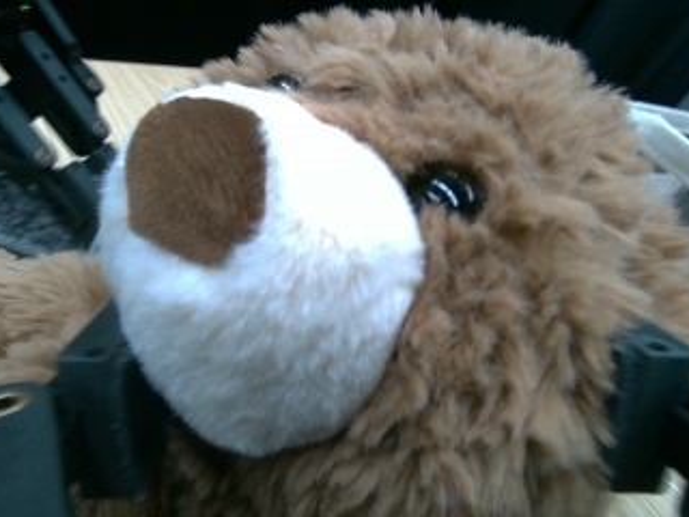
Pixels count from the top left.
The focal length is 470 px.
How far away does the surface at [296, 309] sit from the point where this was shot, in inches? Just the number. 2.4
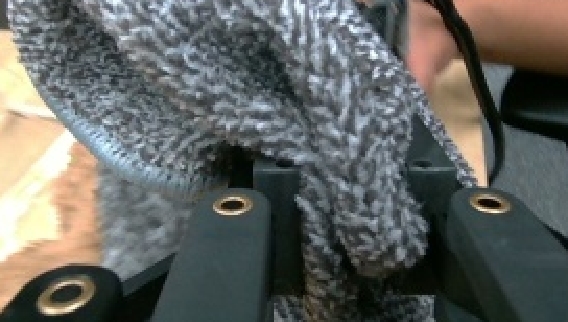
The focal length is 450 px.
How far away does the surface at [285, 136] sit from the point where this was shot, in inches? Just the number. 3.6
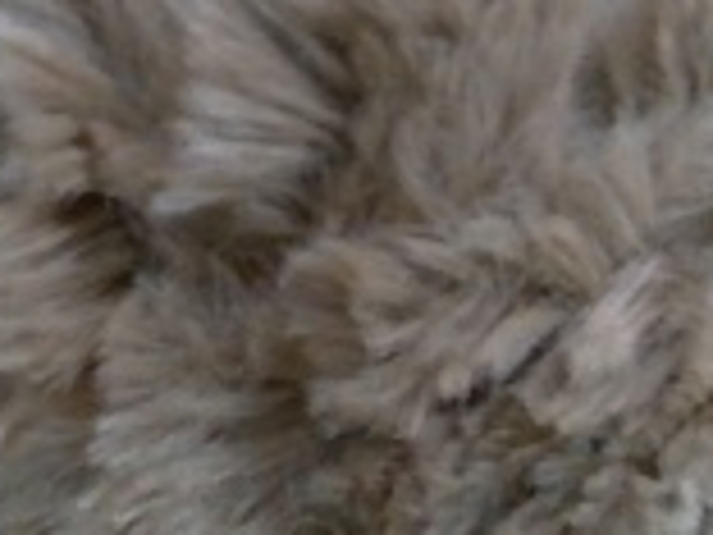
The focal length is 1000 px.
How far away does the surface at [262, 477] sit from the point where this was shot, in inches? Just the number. 2.6
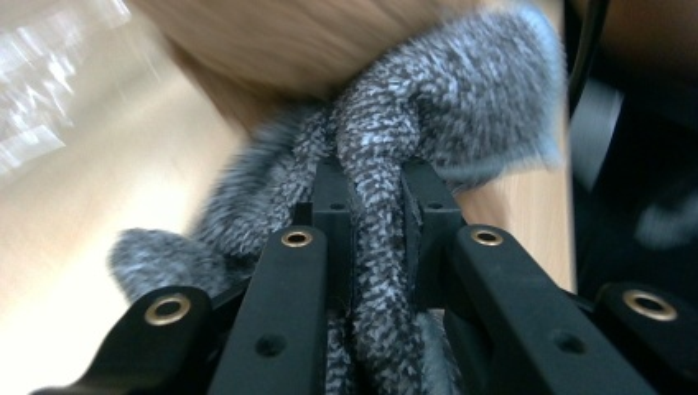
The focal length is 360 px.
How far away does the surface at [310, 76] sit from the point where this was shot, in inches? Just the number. 4.9
